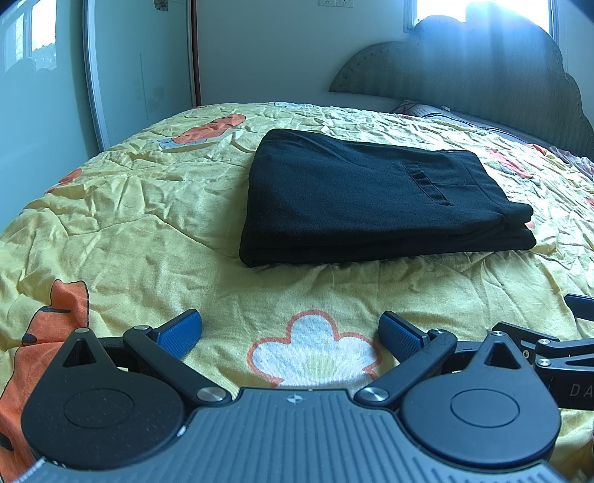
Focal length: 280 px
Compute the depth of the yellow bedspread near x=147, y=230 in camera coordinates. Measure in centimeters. approx. 21.2cm
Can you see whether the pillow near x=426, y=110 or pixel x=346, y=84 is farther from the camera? pixel x=346, y=84
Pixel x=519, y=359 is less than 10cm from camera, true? yes
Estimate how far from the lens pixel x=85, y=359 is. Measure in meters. approx. 0.072m
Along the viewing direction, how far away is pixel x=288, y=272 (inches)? approx. 7.0in
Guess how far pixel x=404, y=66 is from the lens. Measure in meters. approx. 1.130m
